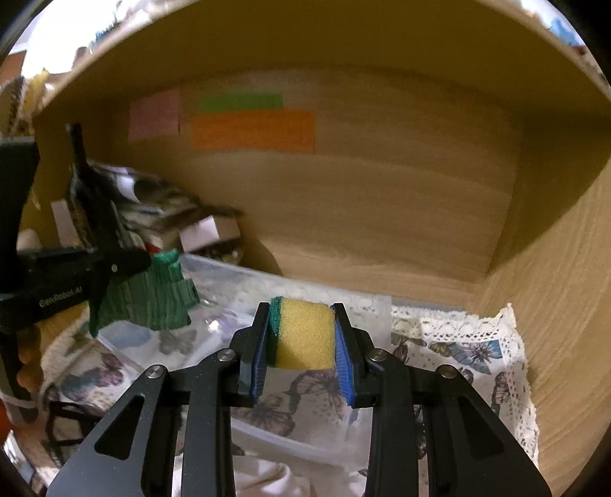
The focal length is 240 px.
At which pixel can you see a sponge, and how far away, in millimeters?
(304, 335), 102 millimeters

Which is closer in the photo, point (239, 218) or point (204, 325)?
point (204, 325)

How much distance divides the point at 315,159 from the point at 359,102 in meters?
0.103

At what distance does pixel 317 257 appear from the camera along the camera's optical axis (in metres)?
0.382

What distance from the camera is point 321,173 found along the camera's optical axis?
31.8cm

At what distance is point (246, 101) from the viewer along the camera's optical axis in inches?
11.32

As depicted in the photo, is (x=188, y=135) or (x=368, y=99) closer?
(x=368, y=99)

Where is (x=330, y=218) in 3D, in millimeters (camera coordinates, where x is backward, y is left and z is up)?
(-346, -46, 53)

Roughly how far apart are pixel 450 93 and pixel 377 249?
26.0cm

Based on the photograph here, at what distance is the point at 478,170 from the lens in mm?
247

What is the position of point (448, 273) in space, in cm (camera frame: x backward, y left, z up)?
(-33.2, -24.3, -3.2)

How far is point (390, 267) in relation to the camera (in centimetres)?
35.7

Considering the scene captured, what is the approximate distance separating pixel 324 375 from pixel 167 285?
0.179m

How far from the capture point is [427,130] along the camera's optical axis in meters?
0.248

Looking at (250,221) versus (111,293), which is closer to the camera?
(111,293)

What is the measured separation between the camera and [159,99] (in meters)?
0.305

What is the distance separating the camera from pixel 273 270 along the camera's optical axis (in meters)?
0.413

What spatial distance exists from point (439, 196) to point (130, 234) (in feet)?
1.532
